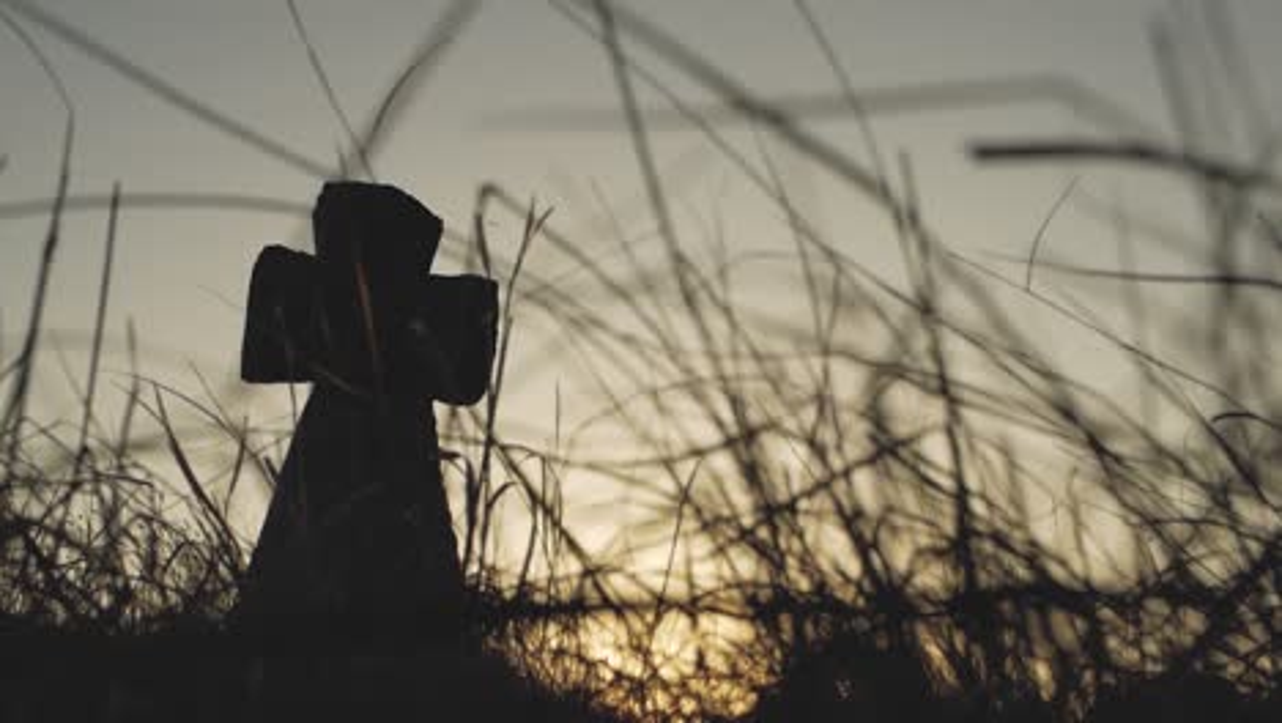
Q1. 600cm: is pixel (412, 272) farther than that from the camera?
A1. nope

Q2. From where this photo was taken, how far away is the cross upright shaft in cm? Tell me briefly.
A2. Somewhere near 304cm.

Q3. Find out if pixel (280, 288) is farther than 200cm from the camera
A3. yep

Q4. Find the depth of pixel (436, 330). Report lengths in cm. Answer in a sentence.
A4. Pixel (436, 330) sits about 297cm away.

